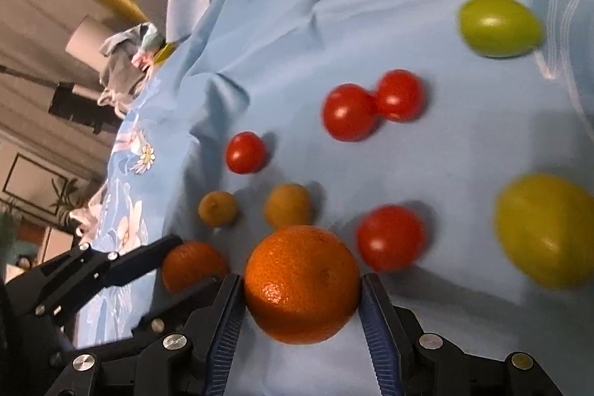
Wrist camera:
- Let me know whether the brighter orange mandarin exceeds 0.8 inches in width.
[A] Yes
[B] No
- [A] Yes
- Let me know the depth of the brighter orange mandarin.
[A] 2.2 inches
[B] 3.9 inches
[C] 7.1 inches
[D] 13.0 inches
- [B] 3.9 inches
